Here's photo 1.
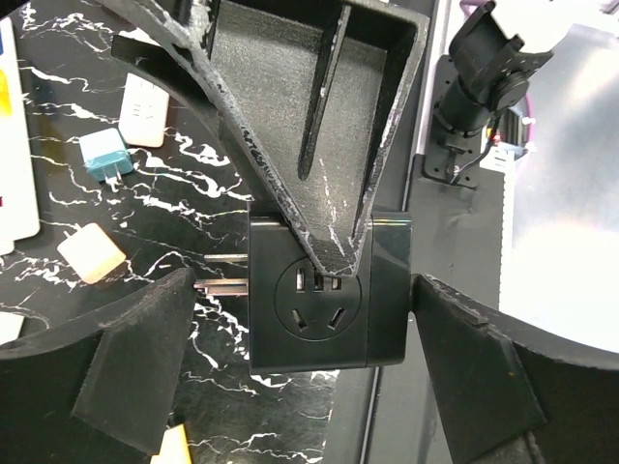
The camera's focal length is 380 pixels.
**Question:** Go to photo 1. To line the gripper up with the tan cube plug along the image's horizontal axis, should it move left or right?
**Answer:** left

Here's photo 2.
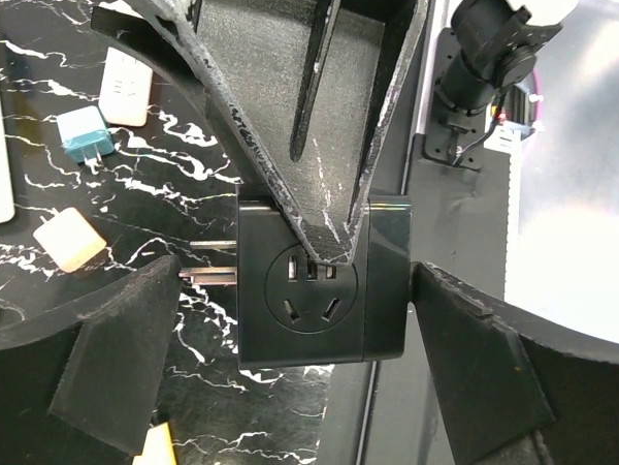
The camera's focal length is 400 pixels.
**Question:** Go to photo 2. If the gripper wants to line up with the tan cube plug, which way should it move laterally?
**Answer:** left

